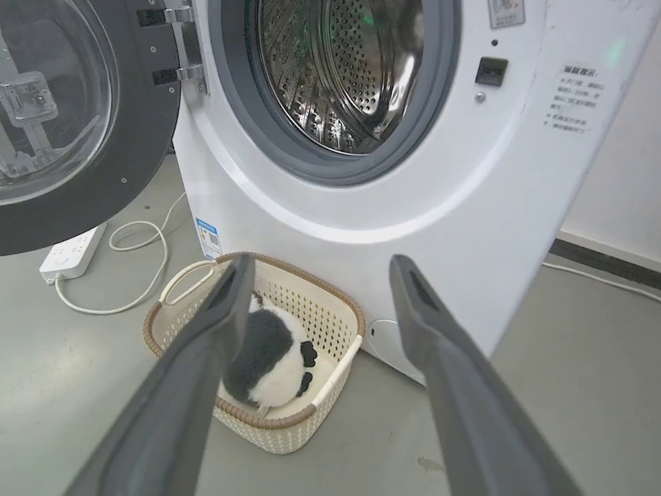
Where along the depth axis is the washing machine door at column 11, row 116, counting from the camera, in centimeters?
Somewhere near 36.2 cm.

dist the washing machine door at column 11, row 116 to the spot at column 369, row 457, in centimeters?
approx 63.9 cm

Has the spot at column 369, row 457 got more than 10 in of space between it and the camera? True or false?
True.

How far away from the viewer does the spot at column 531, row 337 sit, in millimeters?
Approximately 667 mm.

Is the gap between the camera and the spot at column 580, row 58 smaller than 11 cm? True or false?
False.

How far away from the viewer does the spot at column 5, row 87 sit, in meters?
The depth is 0.346 m.

